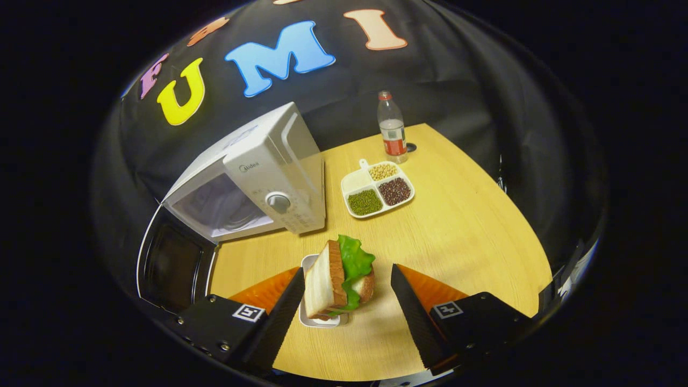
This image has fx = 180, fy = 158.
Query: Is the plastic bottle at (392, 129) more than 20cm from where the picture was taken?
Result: Yep
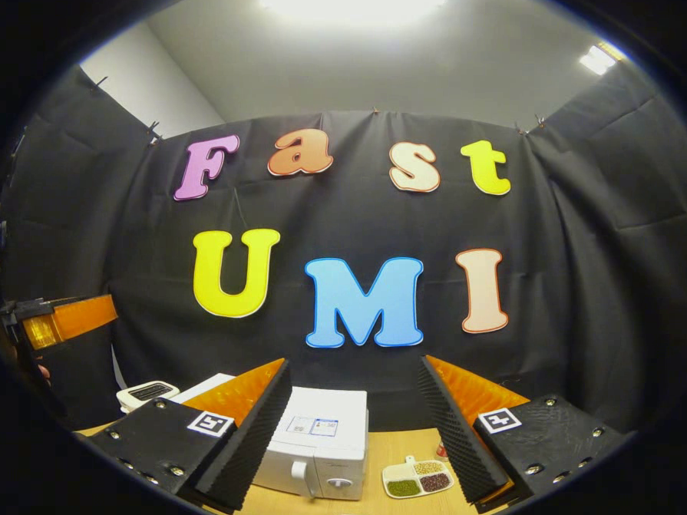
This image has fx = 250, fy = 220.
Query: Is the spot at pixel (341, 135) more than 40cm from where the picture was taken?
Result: Yep
